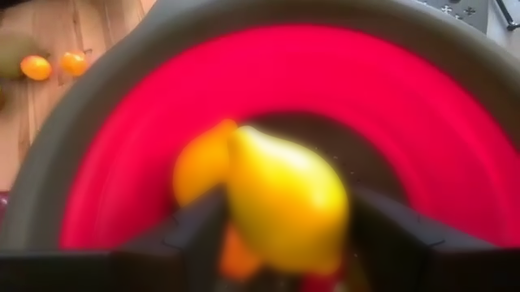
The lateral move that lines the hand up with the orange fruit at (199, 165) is 4.4 cm left.
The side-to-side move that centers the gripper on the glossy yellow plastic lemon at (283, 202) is 0.5 cm left.
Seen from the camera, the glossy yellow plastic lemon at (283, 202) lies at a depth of 8.6 cm.
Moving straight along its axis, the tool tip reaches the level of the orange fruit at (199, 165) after 2.4 cm.
